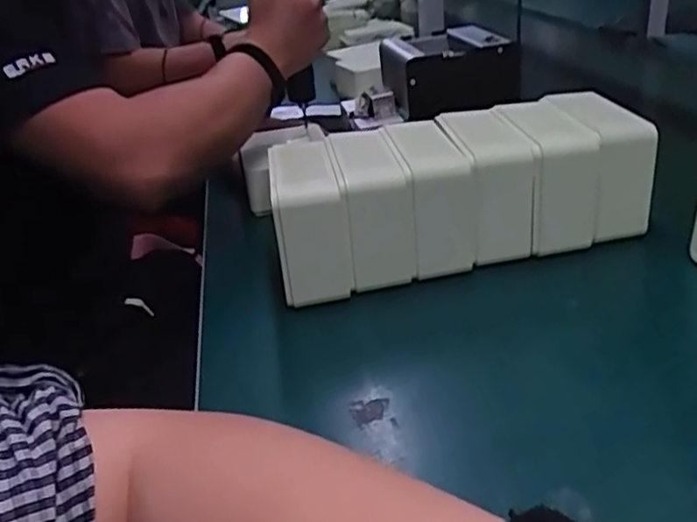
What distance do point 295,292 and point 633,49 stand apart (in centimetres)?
124.0

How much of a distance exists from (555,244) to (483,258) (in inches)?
2.61

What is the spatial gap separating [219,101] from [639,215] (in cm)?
39.3

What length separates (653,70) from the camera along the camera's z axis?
1383mm

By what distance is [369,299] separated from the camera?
1.922ft

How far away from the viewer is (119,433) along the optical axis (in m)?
0.270

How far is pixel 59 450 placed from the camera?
0.235 metres

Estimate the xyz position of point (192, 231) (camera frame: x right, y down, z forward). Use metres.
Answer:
(-0.276, -0.052, 1.198)

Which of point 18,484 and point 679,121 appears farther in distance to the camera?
point 679,121

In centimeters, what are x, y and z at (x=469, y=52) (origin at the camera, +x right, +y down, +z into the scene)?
(13.1, -22.4, 73.3)

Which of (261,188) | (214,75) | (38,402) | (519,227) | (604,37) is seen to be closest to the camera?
(38,402)

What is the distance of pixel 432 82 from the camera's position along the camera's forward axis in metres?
0.747

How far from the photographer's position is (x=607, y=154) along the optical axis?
56.8cm

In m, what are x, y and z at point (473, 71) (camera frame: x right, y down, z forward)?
(0.138, -0.210, 0.752)

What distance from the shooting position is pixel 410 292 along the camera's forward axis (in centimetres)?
58.8

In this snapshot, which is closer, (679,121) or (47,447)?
(47,447)

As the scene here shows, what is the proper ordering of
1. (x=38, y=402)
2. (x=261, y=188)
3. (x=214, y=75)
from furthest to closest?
(x=261, y=188) → (x=214, y=75) → (x=38, y=402)

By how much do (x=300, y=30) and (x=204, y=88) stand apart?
0.159 metres

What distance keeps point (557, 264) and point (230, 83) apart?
0.351 meters

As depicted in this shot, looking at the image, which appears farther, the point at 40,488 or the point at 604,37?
the point at 604,37

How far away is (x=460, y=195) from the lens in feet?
1.842

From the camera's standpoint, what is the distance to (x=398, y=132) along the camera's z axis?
64.2cm

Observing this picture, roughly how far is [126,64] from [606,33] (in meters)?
1.043
